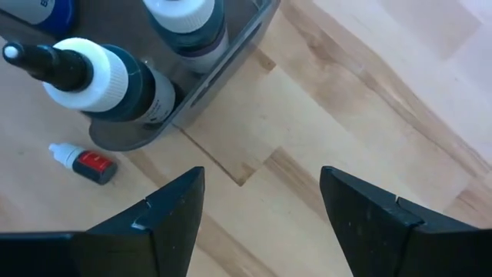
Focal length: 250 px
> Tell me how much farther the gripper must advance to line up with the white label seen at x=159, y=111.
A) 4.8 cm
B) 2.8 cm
A)
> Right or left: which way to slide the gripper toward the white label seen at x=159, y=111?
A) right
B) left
B)
